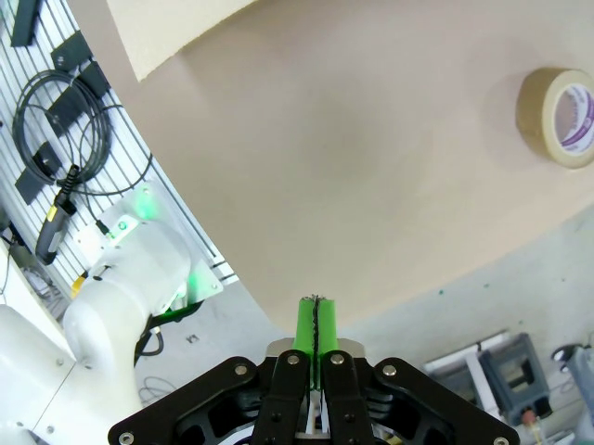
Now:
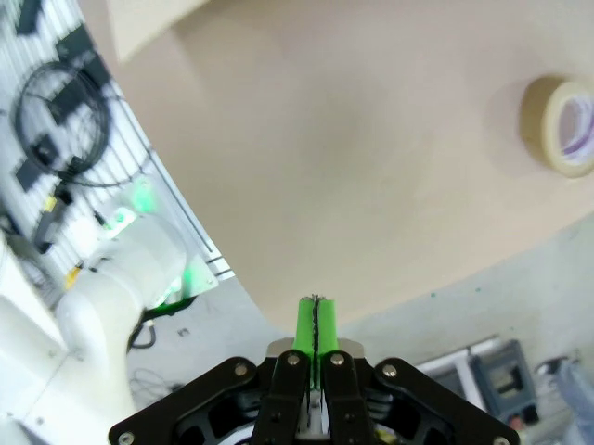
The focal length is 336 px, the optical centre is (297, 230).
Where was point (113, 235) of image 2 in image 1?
[116, 243]
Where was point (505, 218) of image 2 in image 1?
[507, 211]
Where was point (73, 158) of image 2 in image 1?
[75, 167]
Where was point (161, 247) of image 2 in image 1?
[166, 254]
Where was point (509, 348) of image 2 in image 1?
[519, 341]
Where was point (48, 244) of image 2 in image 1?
[52, 254]
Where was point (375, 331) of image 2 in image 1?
[383, 330]
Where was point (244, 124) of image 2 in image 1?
[242, 128]
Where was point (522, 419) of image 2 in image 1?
[535, 412]
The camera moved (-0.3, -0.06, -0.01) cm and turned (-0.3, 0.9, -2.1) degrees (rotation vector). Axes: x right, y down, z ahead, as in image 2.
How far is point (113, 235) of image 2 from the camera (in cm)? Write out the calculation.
Match in image 1: (116, 243)
Lens distortion: too large to triangulate
Estimated depth ~ 48.0 cm
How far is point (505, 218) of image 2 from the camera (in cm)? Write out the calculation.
Match in image 1: (507, 211)
Lens distortion: too large to triangulate
Estimated depth ~ 36.3 cm
